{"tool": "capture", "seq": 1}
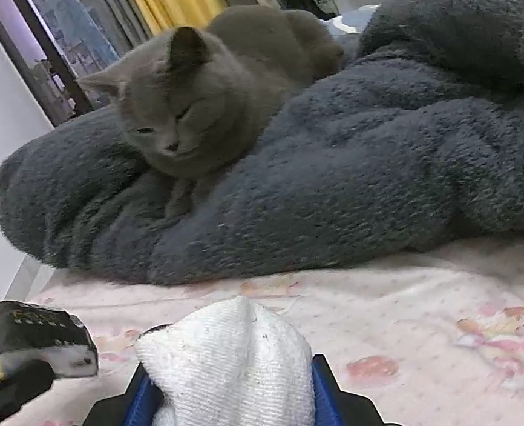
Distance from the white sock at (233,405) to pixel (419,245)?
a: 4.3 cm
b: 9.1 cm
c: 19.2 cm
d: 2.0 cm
c: 19.2 cm

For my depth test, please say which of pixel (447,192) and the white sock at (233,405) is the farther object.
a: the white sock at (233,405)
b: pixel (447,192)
b: pixel (447,192)

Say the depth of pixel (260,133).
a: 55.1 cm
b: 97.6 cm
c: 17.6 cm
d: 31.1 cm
d: 31.1 cm

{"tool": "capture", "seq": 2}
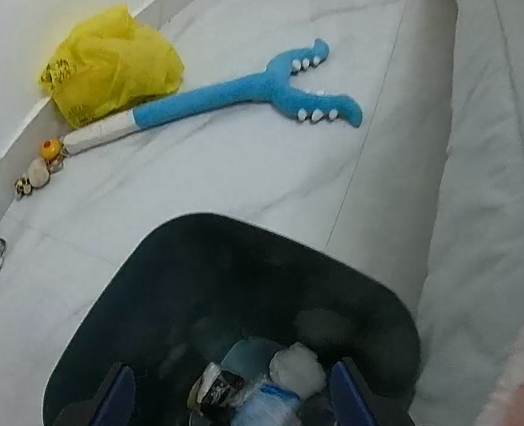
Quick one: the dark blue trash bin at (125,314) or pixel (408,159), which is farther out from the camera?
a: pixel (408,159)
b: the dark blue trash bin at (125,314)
a: pixel (408,159)

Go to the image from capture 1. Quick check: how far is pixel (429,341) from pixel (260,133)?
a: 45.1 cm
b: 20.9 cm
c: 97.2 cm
b: 20.9 cm

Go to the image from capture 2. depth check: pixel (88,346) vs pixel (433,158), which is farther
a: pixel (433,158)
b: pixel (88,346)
a: pixel (433,158)

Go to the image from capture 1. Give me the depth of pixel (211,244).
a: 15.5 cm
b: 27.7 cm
b: 27.7 cm

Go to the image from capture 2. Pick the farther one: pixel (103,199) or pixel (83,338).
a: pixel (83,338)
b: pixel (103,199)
b: pixel (103,199)

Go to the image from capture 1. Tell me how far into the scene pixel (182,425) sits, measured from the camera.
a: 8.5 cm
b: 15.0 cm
a: 8.5 cm

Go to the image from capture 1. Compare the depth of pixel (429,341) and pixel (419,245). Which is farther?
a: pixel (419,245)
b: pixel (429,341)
a: pixel (419,245)

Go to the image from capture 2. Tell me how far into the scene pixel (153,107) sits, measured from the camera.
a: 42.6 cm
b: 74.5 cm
b: 74.5 cm

